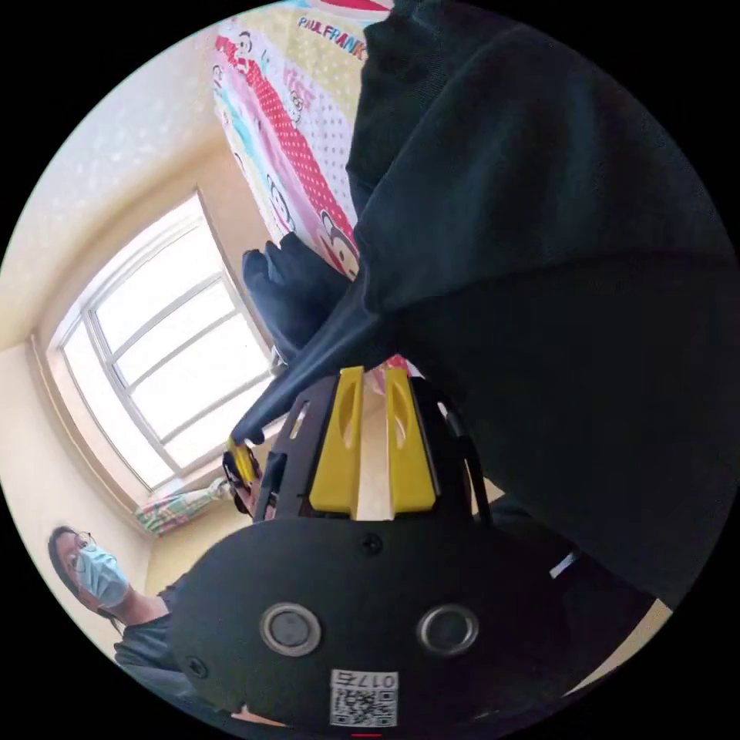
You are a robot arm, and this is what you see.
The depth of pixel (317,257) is 17.1 inches.
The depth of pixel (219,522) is 51.1 inches.
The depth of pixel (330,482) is 2.5 inches.
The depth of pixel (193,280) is 44.3 inches.
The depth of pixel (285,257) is 18.1 inches.
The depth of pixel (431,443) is 3.0 inches.
